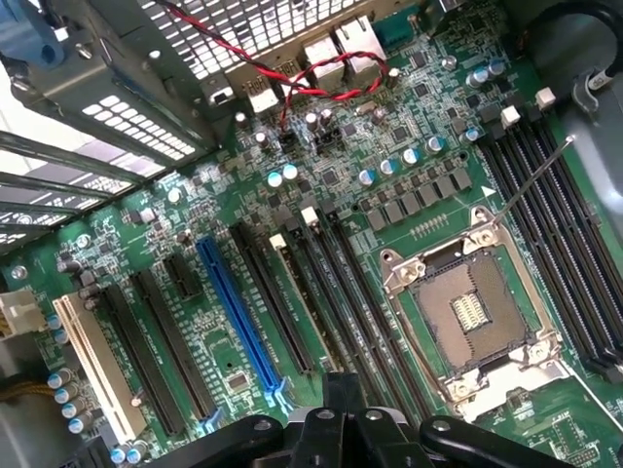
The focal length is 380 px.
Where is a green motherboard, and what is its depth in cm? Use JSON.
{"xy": [389, 117], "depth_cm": 21.5}
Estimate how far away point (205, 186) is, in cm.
21.8
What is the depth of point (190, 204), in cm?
21.8
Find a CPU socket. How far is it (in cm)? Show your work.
Position in the image: (474, 320)
Endpoints: (441, 245), (509, 393)
Apparent size = sqrt((509 - 441)**2 + (393 - 245)**2) = 163 px
Physical size ~ 8.6 cm
Depth = focal length * physical size / apparent size = 380 * 8.6 / 163 = 20.0 cm
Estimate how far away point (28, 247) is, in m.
0.22
